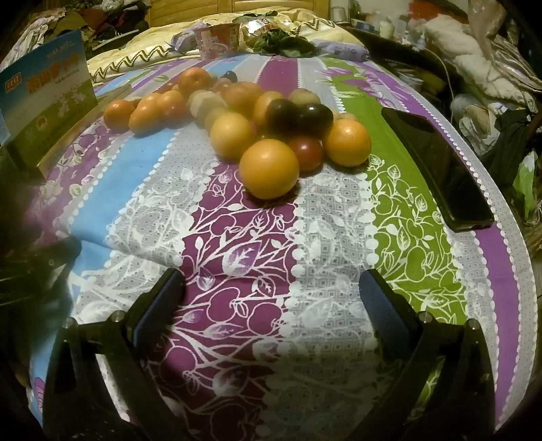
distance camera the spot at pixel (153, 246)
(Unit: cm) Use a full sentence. Seen from the camera, the spot at pixel (153, 246) lies at a depth of 10.6 centimetres.
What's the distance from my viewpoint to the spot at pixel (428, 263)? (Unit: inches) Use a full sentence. Measured from the camera, the spot at pixel (428, 263) is 3.7 inches away.
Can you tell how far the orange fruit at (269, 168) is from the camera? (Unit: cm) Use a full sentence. Along the camera's viewing axis, the orange fruit at (269, 168) is 11.0 centimetres out.
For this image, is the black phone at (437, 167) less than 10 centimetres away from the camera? no
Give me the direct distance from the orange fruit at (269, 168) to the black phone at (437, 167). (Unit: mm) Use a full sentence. Measured in 3D, the distance from the orange fruit at (269, 168) to the black phone at (437, 167) is 149 millimetres.
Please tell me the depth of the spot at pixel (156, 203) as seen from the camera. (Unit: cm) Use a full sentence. Looking through the camera, the spot at pixel (156, 203) is about 12.7 centimetres away.
